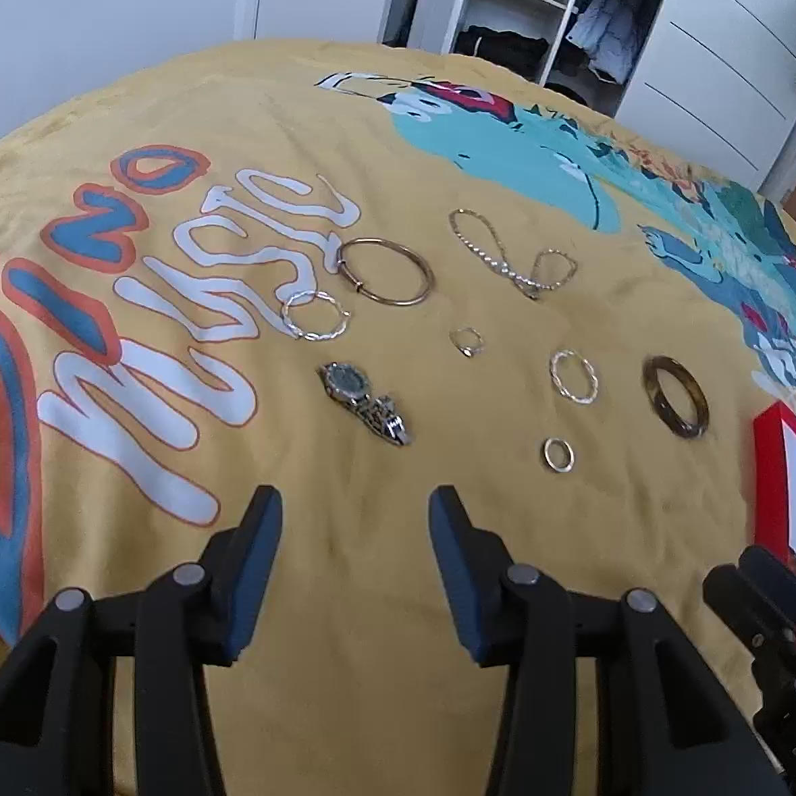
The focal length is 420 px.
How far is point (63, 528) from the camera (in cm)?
13.4
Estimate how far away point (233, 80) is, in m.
0.476
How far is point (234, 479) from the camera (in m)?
0.166
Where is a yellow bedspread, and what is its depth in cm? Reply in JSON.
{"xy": [362, 607], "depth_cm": 14.8}
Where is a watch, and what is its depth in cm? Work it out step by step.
Location: (365, 401)
Opposite edges: (323, 365), (408, 439)
Apparent span = sqrt((408 - 323)^2 + (439 - 365)^2) = 113 px
True span: about 5.8 cm
Distance = focal length * true span / apparent span = 420 * 5.8 / 113 = 21.6 cm
